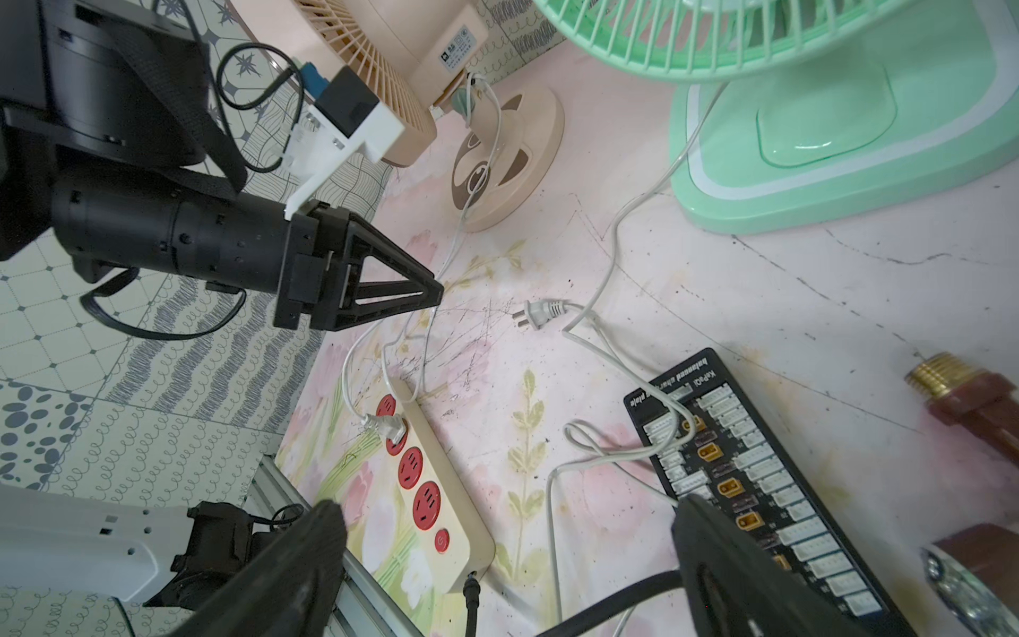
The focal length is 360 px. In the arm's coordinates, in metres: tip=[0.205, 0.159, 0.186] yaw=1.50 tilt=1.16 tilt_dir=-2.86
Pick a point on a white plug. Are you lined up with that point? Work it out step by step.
White plug: pixel (385, 427)
Where the gripper would land, going straight down: (696, 541)
Error right in the picture ≈ -0.267 m
Error up in the picture ≈ 0.098 m
Picture right, in the arm's axes = (cos(yaw), sin(yaw)) = (cos(1.50), sin(1.50)) = (0.071, 0.997)
Picture up, in the arm's axes = (-sin(yaw), cos(yaw)) = (-0.997, 0.071)
Move = error right × picture right + error up × picture up = -0.267 × (0.071, 0.997) + 0.098 × (-0.997, 0.071) = (-0.117, -0.259) m
Target = tip + move = (0.205, 0.159) + (-0.117, -0.259) = (0.088, -0.100) m
Distance to move = √((-0.117)² + (-0.259)²) = 0.284 m
Lined up (within 0.02 m)? 0.284 ≥ 0.02, so no
